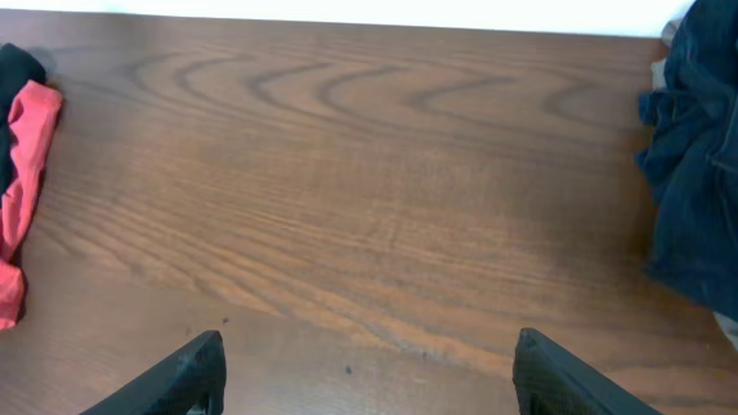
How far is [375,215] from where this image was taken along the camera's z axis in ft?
1.287

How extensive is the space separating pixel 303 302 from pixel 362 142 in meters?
0.170

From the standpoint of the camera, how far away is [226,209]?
0.431m

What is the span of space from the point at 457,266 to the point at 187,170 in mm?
310

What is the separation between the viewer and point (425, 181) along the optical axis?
39.6cm

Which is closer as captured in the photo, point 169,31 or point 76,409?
point 76,409

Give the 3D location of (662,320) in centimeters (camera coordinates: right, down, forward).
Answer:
(21.8, 8.4, 30.8)

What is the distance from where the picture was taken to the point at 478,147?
0.399 m

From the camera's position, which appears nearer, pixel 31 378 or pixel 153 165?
pixel 31 378

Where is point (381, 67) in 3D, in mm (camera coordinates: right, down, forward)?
(14, -155, 465)

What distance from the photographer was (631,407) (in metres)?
0.060

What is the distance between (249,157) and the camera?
0.451 meters

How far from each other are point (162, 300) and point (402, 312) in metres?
0.234

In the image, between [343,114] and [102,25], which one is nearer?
[343,114]

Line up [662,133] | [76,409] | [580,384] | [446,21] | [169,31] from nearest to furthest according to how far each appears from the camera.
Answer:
[580,384]
[662,133]
[76,409]
[446,21]
[169,31]

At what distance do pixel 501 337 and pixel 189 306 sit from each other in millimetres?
282

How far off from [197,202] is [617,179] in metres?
0.404

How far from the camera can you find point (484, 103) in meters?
0.418

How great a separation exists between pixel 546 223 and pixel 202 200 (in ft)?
1.113

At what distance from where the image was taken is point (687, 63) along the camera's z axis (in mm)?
295

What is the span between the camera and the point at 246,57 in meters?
0.518

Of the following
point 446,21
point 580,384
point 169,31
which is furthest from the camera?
point 169,31

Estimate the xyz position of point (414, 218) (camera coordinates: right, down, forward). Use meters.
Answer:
(0.041, 0.010, 0.383)
